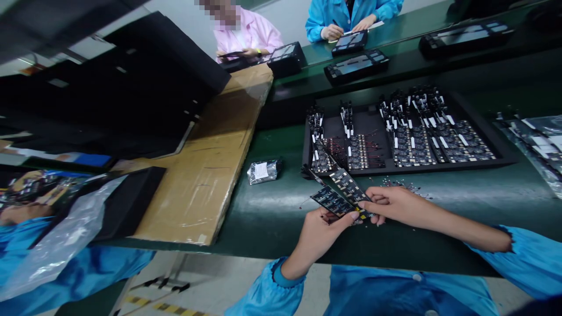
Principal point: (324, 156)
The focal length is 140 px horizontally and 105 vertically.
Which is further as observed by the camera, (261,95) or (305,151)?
(261,95)

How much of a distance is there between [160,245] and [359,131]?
0.749 meters

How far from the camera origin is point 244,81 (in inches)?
31.63

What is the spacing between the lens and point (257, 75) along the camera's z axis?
2.599 ft

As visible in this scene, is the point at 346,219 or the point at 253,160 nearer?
the point at 346,219

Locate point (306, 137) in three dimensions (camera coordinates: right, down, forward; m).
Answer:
(-0.054, -0.077, 0.413)

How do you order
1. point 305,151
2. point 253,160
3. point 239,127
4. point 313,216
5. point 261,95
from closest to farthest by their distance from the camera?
point 313,216, point 305,151, point 253,160, point 239,127, point 261,95

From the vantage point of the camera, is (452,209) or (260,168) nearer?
(452,209)

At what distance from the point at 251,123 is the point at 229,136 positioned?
110 millimetres

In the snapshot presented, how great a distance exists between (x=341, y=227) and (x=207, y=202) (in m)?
0.432

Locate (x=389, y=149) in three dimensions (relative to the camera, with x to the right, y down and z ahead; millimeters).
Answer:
(166, -27, 351)

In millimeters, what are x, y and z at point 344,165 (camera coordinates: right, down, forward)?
(49, 28, 346)

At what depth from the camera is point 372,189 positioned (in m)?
0.264

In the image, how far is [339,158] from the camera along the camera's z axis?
358 millimetres

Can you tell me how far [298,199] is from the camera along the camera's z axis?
364 millimetres

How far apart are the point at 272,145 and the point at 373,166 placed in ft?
1.187

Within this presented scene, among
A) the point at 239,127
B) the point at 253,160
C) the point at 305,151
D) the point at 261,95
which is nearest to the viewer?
the point at 305,151

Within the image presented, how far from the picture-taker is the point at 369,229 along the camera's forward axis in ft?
0.940

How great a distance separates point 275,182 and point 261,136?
27.1cm

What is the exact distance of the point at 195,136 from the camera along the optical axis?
633mm

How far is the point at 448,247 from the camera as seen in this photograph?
253 millimetres

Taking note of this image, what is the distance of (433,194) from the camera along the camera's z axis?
29.0 centimetres

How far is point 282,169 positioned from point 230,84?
2.822ft
